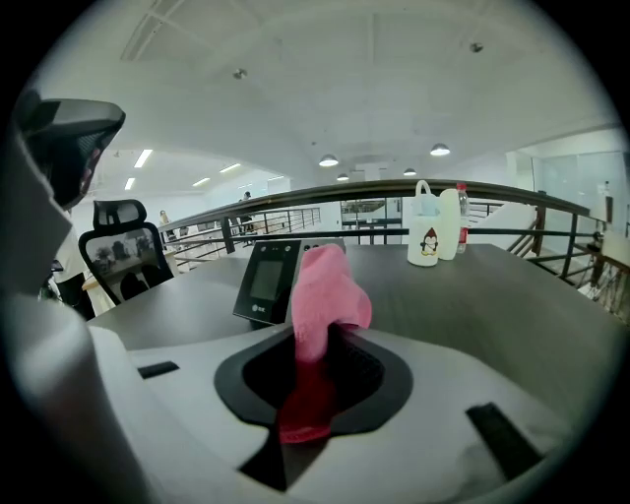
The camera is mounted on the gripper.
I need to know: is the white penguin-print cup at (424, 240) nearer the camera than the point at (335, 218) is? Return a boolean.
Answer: true
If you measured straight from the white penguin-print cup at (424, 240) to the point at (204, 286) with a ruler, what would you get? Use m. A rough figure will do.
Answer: 0.61m
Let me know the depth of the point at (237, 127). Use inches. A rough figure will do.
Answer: 89in
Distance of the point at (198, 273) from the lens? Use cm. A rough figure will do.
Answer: 46cm
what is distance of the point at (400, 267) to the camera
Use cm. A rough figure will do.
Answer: 38cm
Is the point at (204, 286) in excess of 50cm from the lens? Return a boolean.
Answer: false
